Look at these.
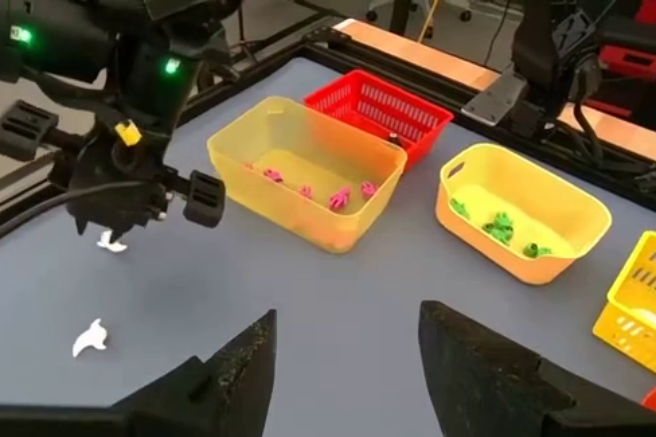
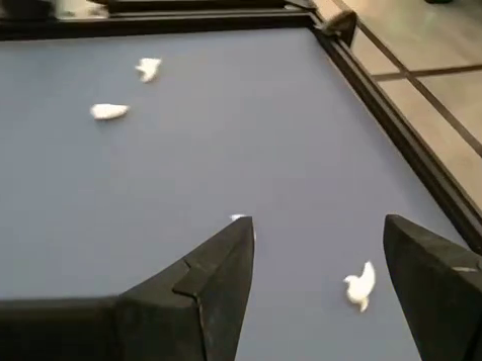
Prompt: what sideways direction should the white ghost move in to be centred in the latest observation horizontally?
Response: Left.

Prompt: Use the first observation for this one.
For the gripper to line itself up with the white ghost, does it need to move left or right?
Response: Left.

